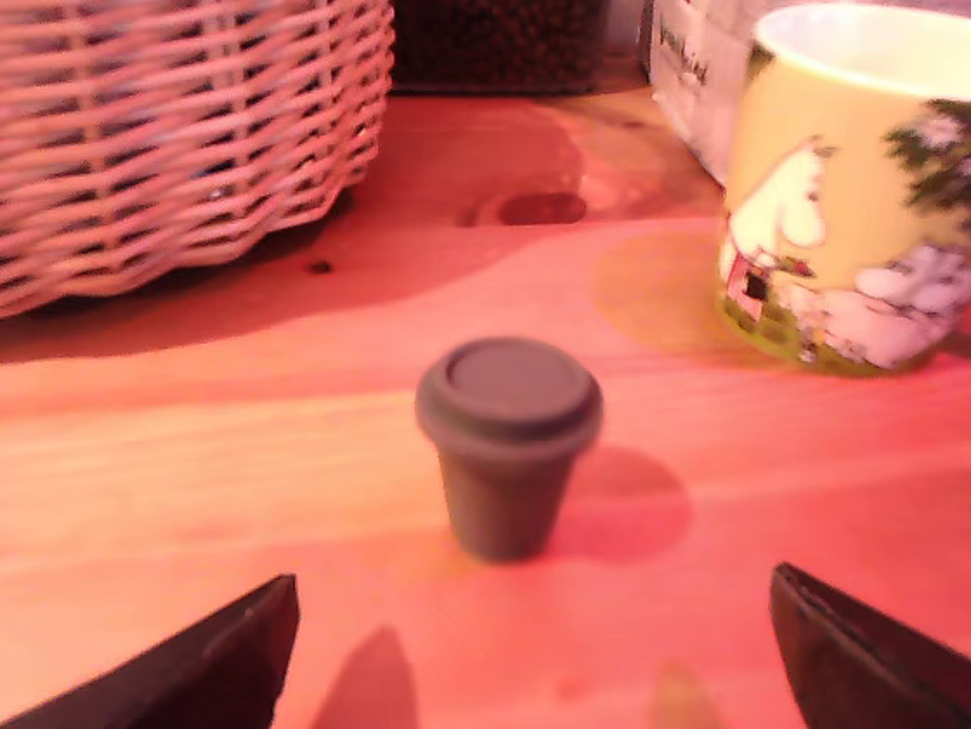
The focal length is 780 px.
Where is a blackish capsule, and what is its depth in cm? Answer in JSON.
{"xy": [508, 440], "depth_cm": 13.4}
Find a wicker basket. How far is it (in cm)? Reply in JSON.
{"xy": [130, 137], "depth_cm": 19.1}
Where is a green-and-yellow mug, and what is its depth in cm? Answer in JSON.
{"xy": [874, 190], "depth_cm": 18.6}
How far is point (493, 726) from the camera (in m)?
0.137
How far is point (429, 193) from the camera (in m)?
0.303
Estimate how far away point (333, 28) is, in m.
0.228
